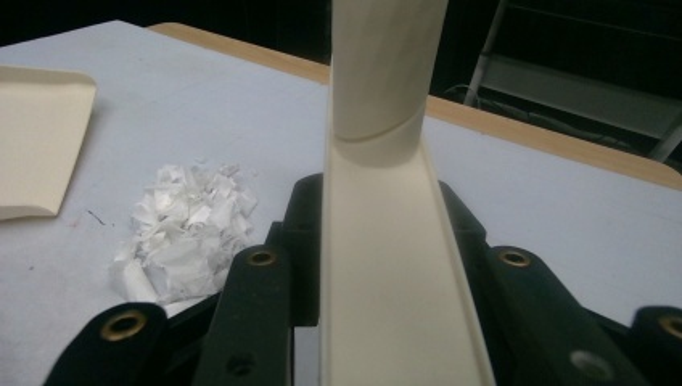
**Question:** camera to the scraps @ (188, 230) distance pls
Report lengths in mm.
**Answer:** 237

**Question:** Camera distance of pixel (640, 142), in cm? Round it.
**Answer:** 140

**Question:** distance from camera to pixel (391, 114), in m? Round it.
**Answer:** 0.09

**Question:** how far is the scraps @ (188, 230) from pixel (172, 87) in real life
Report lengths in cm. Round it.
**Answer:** 24

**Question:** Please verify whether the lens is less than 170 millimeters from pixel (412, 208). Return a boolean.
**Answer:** true

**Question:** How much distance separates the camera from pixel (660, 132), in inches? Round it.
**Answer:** 51

